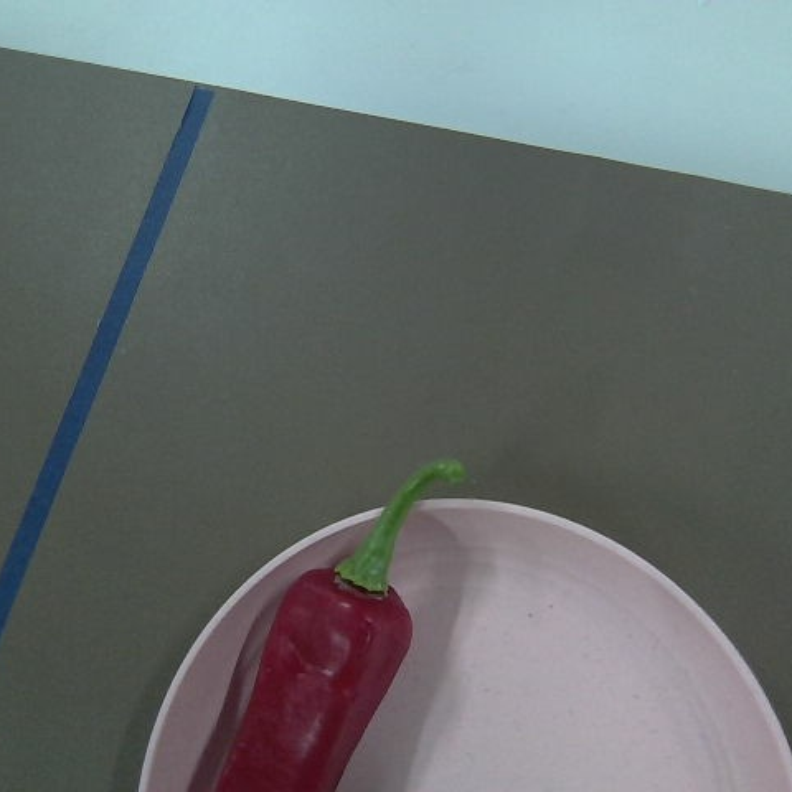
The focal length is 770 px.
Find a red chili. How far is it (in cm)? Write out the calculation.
Pixel: (339, 636)
Edge pixels: (281, 605), (404, 653)
Apparent size = √((404 − 281)² + (653 − 605)²) = 132 px
Physical size ≈ 4.2 cm
Distance from the camera = focal length × physical size ÷ apparent size = 770 × 4.2 ÷ 132 = 24.5 cm
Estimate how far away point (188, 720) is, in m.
0.25
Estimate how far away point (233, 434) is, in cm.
30.0
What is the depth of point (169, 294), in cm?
31.9
